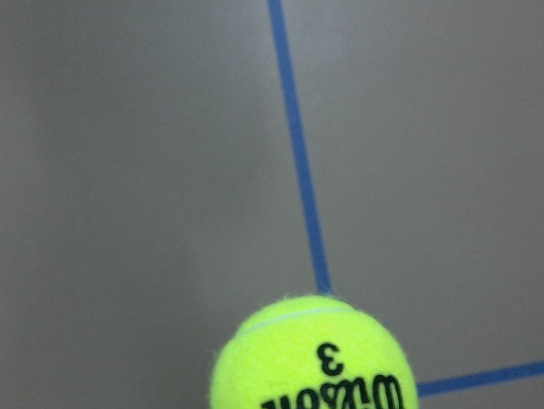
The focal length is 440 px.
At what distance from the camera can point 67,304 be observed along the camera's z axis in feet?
1.01

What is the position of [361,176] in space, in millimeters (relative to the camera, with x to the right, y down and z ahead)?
(66, -21, 321)

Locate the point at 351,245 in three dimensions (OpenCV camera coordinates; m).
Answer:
(0.058, 0.030, 0.318)

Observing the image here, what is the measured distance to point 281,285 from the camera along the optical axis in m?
0.32

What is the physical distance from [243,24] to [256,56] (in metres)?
0.03

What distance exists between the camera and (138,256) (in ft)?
1.02

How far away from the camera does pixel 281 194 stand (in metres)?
0.32

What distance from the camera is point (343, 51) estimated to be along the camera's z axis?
0.32 metres

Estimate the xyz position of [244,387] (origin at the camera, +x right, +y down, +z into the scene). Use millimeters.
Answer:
(-8, 54, 130)

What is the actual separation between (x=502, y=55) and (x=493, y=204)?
11.4cm

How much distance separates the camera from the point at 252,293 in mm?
314

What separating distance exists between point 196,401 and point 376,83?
264 mm

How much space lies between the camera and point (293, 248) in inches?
12.46

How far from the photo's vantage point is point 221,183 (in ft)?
1.04

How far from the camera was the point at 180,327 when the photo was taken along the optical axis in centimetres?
31.1

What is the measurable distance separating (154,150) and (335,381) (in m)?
0.23

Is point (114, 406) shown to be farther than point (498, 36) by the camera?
No

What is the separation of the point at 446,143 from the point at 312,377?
24.9 centimetres

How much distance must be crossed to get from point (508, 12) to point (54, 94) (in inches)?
13.59

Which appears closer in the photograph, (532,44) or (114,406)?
(114,406)
